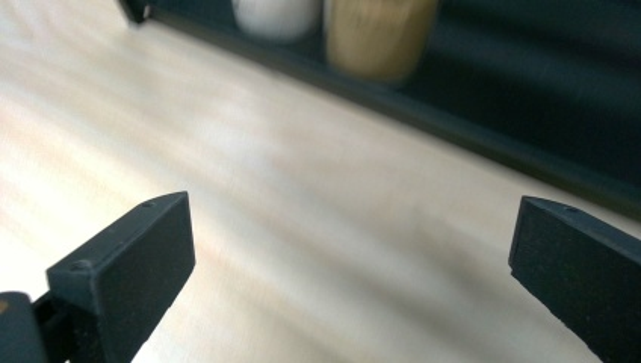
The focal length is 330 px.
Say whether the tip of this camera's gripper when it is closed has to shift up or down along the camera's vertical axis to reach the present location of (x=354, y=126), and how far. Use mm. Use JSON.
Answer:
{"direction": "up", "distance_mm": 45}

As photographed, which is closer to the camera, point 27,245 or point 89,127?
point 27,245

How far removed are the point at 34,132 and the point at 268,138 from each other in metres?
0.163

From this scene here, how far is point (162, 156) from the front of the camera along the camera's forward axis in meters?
0.216

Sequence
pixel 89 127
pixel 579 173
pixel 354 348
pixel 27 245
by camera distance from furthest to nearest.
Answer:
1. pixel 89 127
2. pixel 579 173
3. pixel 27 245
4. pixel 354 348

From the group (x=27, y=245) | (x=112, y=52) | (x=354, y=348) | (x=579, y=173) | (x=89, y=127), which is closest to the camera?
(x=354, y=348)

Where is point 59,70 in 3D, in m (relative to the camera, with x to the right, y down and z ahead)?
(-0.209, -0.089, 0.262)

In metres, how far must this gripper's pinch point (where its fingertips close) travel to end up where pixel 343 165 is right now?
0.103

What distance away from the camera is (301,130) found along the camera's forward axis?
0.230 m

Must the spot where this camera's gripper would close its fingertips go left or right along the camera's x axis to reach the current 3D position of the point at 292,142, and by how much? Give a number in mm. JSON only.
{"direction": "left", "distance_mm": 27}

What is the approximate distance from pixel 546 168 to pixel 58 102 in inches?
13.54

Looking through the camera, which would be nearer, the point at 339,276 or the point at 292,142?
the point at 339,276

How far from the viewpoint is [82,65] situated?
266 millimetres

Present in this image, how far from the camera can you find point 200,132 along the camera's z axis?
0.228 meters

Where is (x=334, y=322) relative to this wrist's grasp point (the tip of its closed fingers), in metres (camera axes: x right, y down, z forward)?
(-0.001, 0.064, 0.050)

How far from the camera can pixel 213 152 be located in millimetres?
219

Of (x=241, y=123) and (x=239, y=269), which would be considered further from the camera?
(x=241, y=123)

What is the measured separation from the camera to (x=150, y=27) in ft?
0.975

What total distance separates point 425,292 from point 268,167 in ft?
0.390

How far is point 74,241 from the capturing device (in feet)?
0.601

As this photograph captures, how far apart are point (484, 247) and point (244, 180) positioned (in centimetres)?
14.7

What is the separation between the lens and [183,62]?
27.0 cm

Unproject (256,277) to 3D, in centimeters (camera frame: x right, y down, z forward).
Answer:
(-3.4, 5.1, 17.4)

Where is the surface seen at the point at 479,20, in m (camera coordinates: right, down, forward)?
(0.146, -0.146, 0.297)

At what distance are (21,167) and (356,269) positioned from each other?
22.1cm

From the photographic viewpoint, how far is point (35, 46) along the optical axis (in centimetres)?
27.9

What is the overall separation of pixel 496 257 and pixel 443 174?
58 mm
